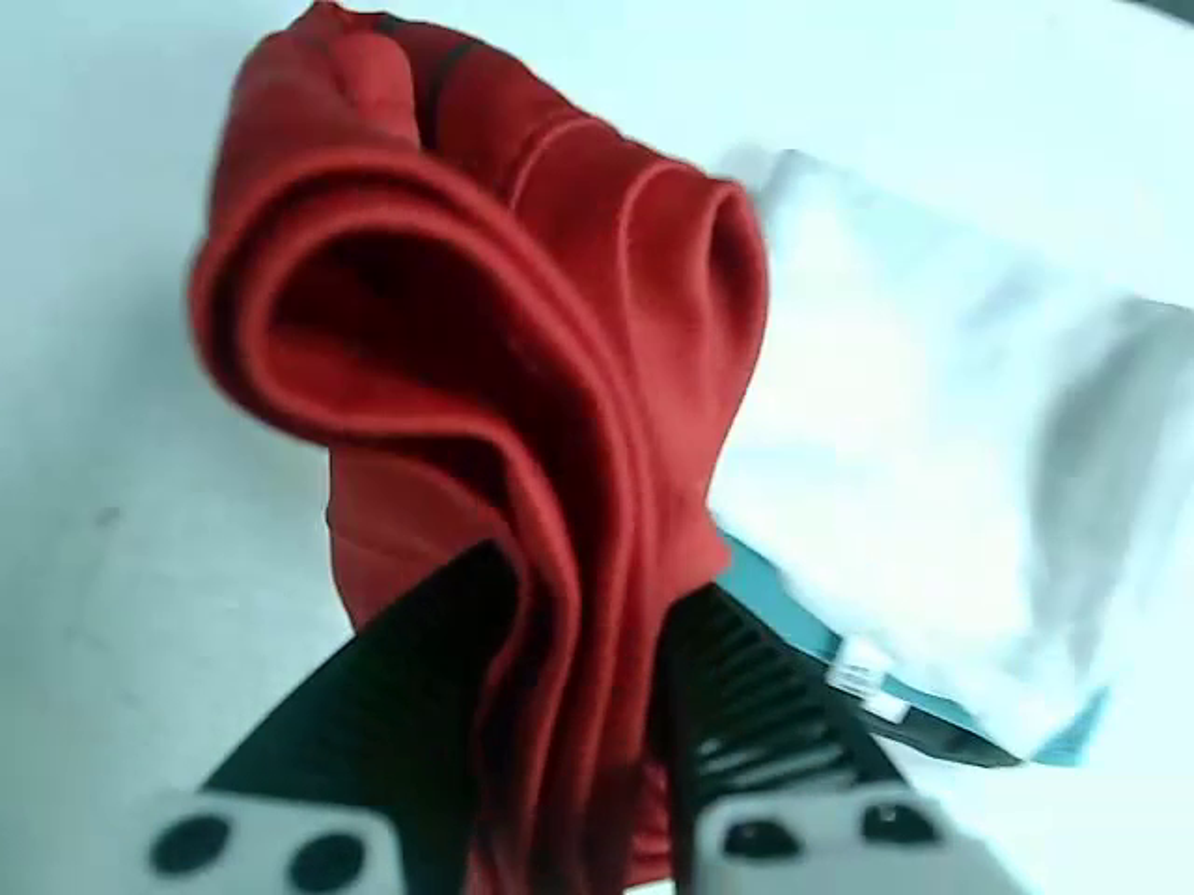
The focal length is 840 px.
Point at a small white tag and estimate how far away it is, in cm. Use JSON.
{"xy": [860, 666], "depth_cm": 25.3}
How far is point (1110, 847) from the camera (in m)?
0.313
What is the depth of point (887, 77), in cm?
31.8
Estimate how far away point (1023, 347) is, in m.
0.269
